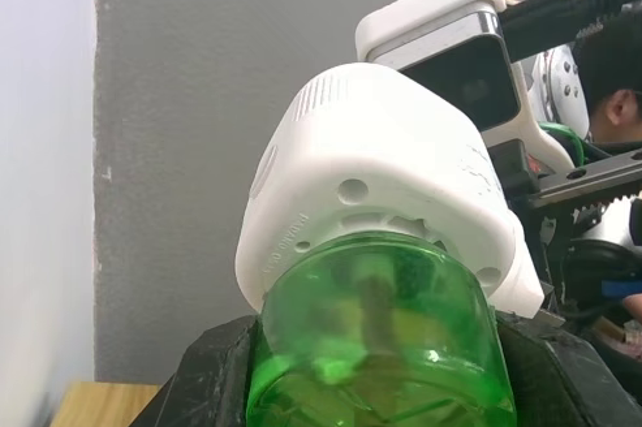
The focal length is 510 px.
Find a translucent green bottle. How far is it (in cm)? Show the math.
Pixel: (380, 397)
Opposite edges: (253, 363), (503, 363)
Apparent span = 503 − 253 = 250 px
Real span ≈ 3.9 cm
Distance from the camera = focal length × real span / apparent span = 510 × 3.9 / 250 = 8.0 cm
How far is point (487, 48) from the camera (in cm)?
15.4
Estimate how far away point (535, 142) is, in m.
0.176
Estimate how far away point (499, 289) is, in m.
0.125
